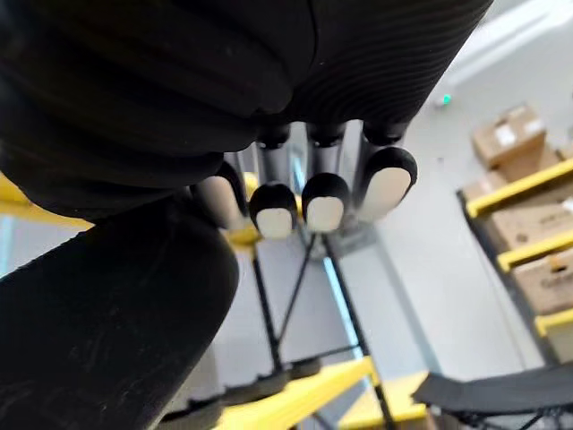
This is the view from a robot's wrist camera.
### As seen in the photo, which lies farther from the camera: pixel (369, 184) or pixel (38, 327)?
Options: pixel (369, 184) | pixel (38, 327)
pixel (369, 184)

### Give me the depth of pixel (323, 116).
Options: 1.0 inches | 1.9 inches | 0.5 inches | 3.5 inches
3.5 inches

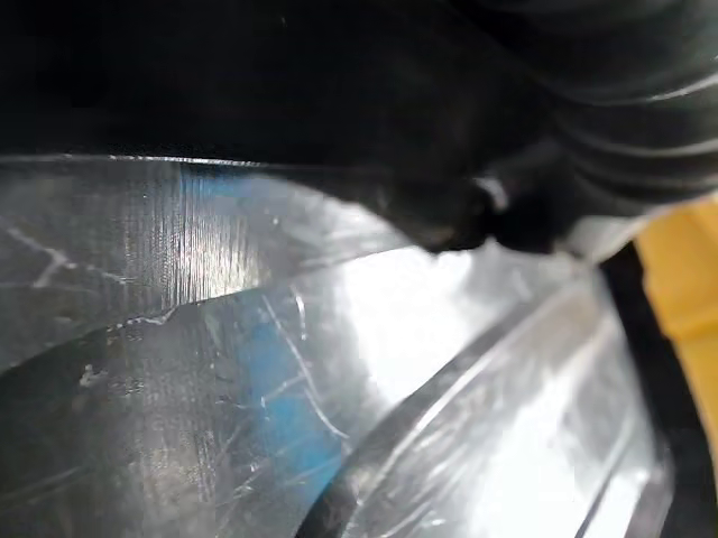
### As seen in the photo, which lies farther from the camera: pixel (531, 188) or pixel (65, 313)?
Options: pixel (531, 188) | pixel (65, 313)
pixel (531, 188)

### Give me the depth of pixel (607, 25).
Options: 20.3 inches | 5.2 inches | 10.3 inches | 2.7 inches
2.7 inches

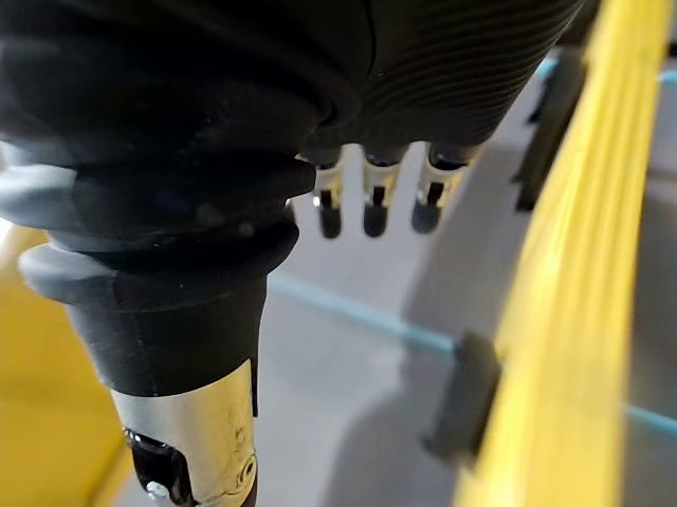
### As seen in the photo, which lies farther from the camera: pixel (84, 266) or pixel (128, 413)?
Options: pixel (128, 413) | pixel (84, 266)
pixel (128, 413)

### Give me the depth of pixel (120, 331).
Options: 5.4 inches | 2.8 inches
2.8 inches

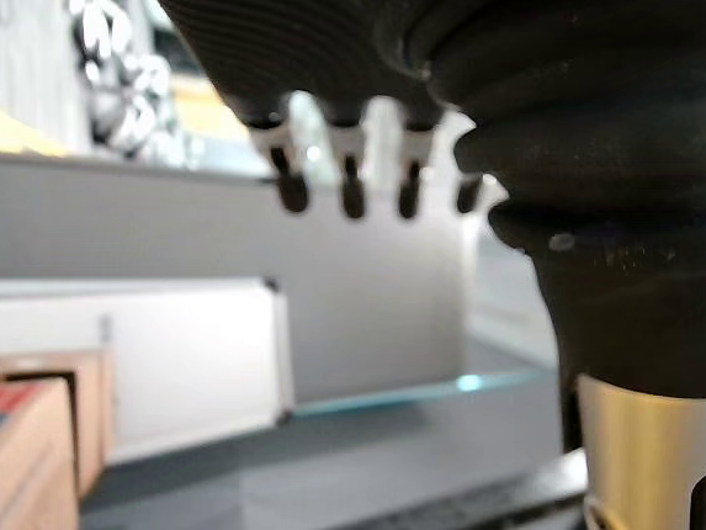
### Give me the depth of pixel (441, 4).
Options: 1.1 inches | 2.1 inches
2.1 inches

